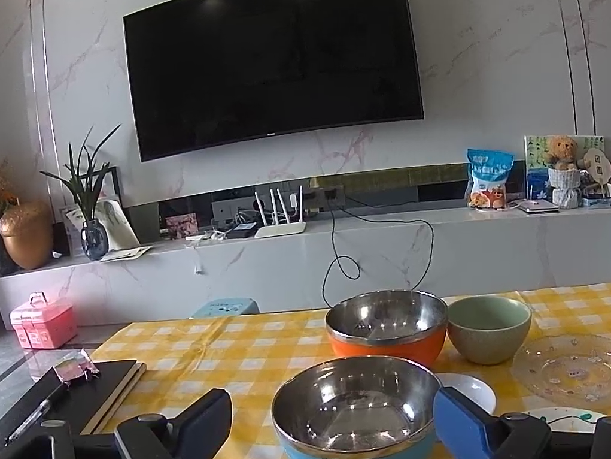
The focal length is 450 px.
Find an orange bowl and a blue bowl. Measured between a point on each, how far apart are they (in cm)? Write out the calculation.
Orange bowl: pixel (388, 325), depth ≈ 48.3 cm
Blue bowl: pixel (356, 429), depth ≈ 33.5 cm
Difference in the image plane ≈ 8.2 cm
Depth difference = 48.3 − 33.5 = 14.8 cm
Straight-line distance = √(difference in the image plane² + depth difference²) = √(8.2² + 14.8²) = 16.9 cm
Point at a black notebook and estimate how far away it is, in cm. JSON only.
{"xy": [90, 399], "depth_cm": 43.8}
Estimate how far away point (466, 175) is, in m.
1.77
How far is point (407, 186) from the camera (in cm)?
181.3
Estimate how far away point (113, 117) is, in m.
1.79
